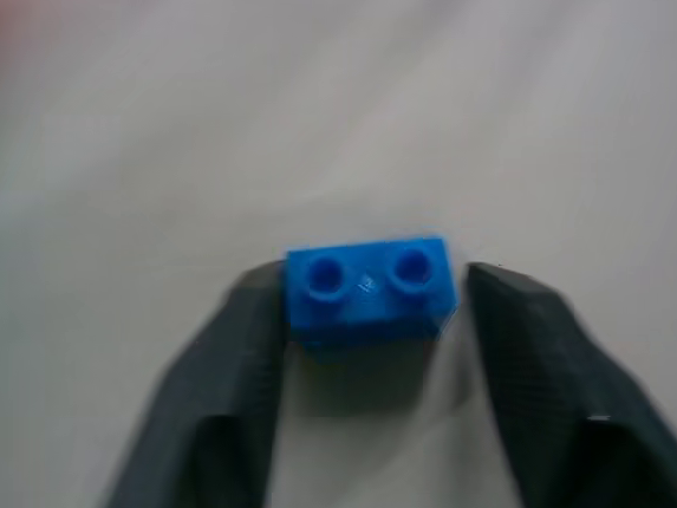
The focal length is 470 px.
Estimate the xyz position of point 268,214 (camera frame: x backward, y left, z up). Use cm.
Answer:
(-11.4, 1.7, 1.0)

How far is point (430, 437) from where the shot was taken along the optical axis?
0.301 feet

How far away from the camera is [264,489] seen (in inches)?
2.95

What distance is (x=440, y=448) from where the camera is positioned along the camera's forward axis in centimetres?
9.1

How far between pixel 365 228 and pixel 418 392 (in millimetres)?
37

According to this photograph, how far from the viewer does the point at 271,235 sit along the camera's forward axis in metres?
0.11

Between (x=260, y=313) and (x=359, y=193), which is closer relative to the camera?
(x=260, y=313)

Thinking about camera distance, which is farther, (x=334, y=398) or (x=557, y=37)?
(x=557, y=37)

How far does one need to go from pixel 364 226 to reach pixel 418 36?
6.8cm

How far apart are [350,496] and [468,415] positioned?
28 mm

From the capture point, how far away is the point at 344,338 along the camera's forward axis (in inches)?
3.80

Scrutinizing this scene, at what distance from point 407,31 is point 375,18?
0.01 m

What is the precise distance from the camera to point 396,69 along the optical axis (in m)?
0.13

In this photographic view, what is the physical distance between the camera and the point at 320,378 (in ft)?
0.32

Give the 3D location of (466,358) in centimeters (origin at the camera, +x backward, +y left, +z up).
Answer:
(-9.6, -2.6, -2.2)

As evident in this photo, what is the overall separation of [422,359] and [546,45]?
0.10 meters

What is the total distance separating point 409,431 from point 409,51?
104mm

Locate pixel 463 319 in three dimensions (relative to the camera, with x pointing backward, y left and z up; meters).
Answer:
(-0.099, -0.027, -0.014)

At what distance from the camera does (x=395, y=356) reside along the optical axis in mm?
97

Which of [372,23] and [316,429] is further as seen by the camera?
[372,23]

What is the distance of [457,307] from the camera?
99 mm
